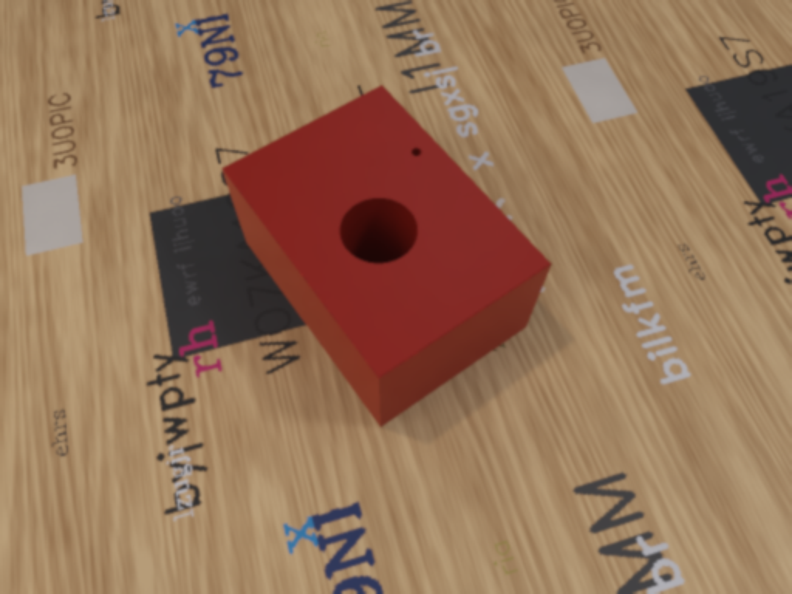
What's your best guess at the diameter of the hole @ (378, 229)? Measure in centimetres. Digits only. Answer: 3.0
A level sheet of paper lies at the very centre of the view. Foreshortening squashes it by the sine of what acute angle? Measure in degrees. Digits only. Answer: 62
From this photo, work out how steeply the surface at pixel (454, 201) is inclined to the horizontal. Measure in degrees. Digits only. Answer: 0
